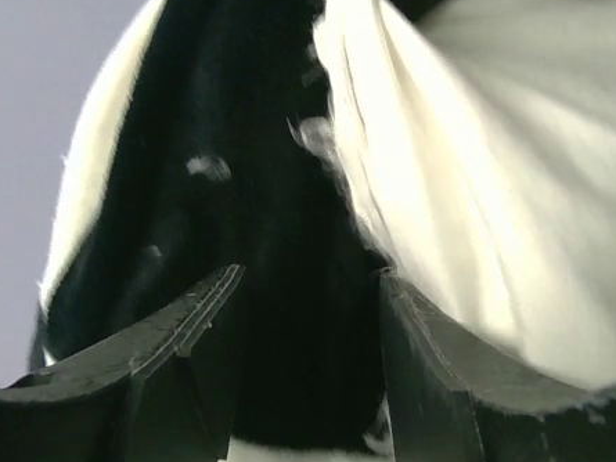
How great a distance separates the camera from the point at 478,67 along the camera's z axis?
0.126 metres

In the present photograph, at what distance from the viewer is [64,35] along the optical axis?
0.524 metres

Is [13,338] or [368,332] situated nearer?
[368,332]

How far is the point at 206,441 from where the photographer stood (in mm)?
102

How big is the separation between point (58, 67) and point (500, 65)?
0.512 m

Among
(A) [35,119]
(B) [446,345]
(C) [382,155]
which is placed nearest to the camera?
(B) [446,345]

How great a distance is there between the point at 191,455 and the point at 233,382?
0.108ft

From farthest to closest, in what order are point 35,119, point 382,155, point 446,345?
1. point 35,119
2. point 382,155
3. point 446,345

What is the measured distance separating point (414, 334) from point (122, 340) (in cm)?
5.0

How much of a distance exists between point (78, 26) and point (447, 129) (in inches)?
20.26

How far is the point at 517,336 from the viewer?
10.7 cm

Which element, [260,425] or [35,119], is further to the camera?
[35,119]

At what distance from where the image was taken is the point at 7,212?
21.76 inches

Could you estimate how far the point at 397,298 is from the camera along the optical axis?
114mm

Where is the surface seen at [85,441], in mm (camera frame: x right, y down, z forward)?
(-22, 21, 55)

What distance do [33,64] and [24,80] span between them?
18 mm

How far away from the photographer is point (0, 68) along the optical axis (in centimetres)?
50.9

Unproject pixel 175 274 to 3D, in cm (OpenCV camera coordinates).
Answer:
(-3.5, 1.1, 14.4)

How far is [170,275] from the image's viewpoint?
0.471 ft

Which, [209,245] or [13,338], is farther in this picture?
[13,338]

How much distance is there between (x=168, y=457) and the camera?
79mm

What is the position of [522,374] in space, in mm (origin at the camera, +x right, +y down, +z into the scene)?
(30, 20, 75)
